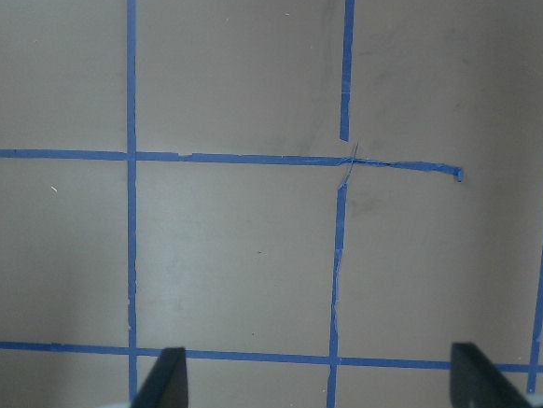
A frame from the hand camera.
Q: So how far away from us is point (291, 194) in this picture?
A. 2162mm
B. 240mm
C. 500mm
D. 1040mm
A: C. 500mm
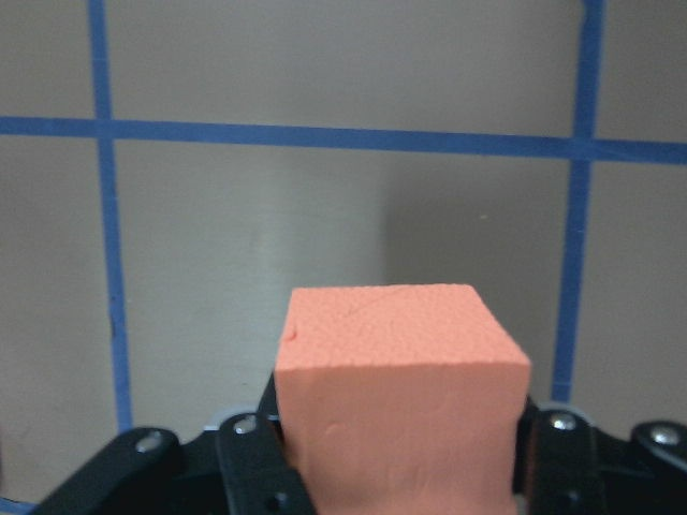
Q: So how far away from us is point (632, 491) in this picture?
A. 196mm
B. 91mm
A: B. 91mm
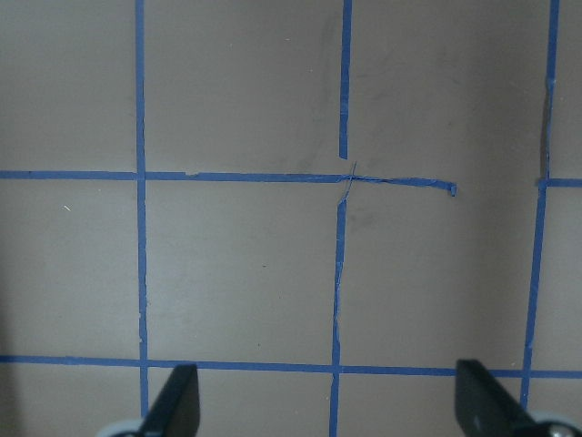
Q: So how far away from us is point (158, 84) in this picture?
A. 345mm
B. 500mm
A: B. 500mm
